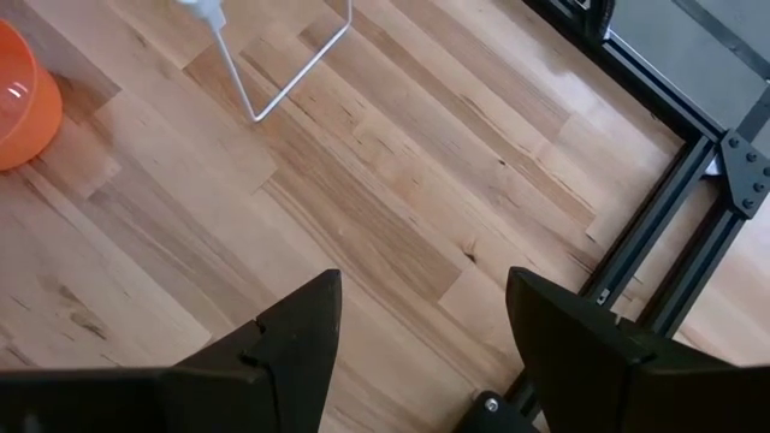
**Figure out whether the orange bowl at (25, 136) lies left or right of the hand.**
left

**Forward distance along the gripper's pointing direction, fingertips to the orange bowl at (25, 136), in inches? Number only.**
7.0

